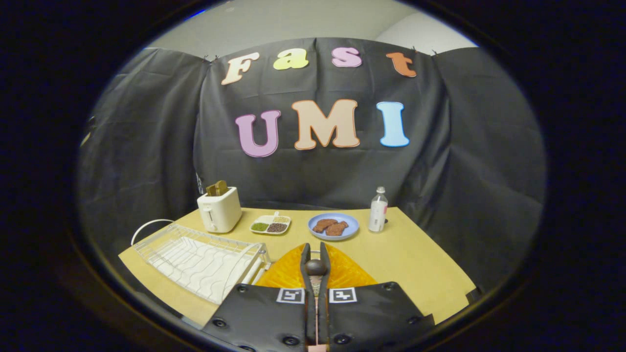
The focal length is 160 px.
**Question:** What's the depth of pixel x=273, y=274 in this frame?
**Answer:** 8.4 cm.

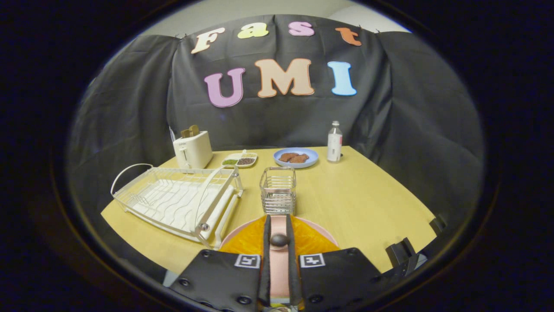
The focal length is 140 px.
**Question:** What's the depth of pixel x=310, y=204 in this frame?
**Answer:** 37.7 cm.

